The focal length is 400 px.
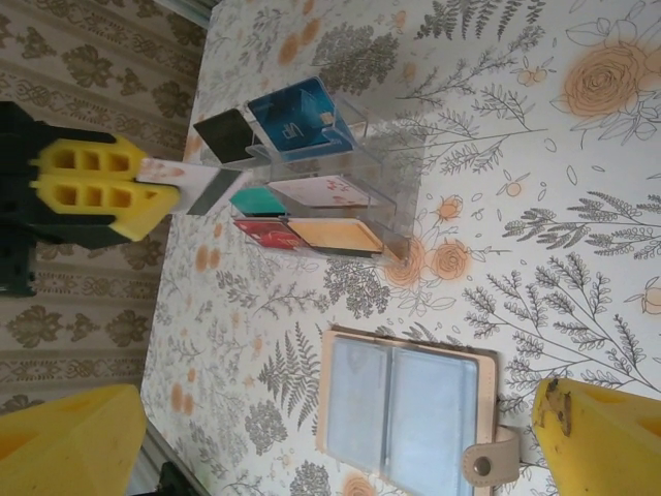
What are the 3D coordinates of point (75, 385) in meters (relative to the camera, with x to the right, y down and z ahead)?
(-0.433, 0.232, 0.670)

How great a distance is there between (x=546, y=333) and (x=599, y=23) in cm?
18.9

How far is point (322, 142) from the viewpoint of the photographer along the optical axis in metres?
0.292

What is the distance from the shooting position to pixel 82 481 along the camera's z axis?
0.073m

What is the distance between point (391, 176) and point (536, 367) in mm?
160

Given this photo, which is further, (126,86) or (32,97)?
(126,86)

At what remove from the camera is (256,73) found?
0.546 m

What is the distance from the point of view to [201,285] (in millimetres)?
570

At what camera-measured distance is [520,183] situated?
0.261m

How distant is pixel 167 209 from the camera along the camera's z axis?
0.228 meters

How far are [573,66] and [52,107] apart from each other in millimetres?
700

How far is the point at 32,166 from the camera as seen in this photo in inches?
7.45

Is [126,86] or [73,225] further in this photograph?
[126,86]

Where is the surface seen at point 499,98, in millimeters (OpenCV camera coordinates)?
(116, -104, 281)

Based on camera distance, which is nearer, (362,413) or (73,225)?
(73,225)

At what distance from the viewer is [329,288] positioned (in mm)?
377

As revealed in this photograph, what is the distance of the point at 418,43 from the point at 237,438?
44.3cm
